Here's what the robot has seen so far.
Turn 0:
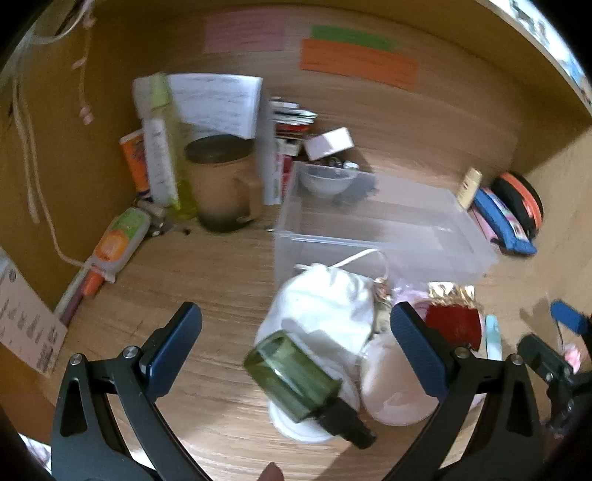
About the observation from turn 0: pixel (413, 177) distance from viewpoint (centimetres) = 42
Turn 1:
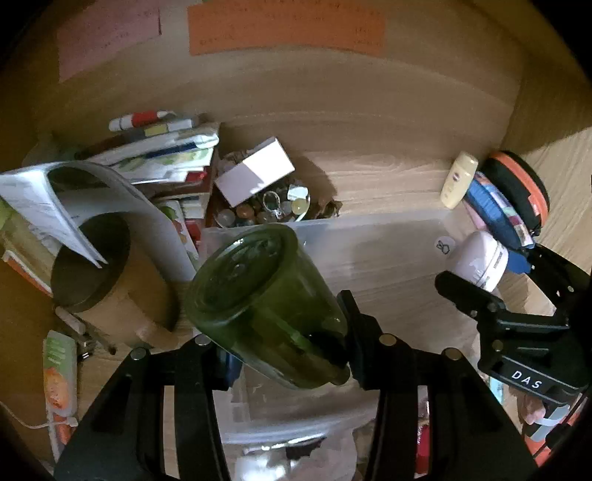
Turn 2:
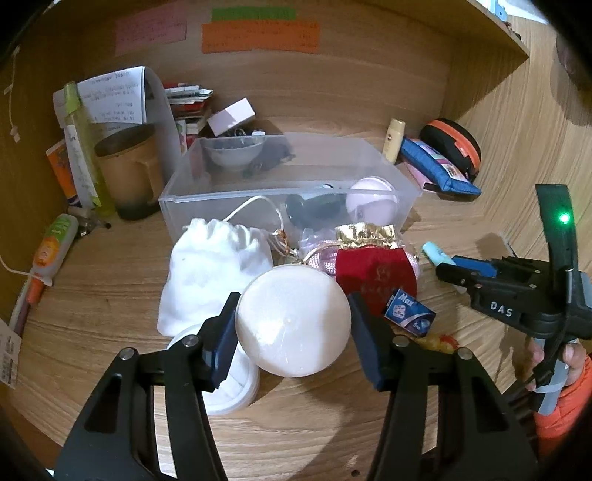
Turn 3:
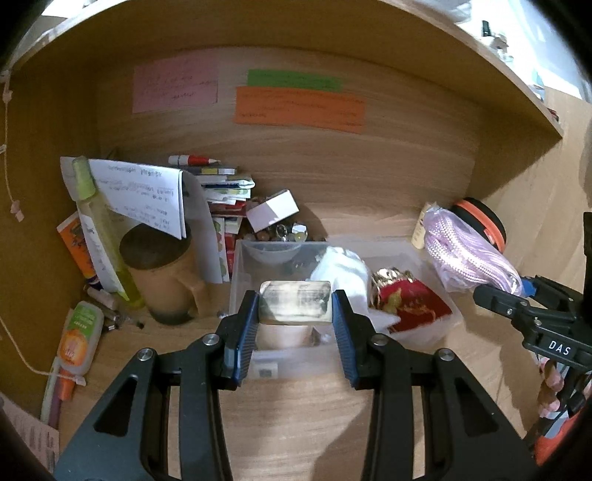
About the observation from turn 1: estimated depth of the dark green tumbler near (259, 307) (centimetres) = 6
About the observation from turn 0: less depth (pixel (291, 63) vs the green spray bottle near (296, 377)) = green spray bottle near (296, 377)
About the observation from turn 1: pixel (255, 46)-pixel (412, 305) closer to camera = pixel (255, 46)
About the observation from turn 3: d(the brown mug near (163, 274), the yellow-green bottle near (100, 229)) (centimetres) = 10
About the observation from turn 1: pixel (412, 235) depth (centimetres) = 29
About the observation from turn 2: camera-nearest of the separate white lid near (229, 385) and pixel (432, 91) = separate white lid near (229, 385)
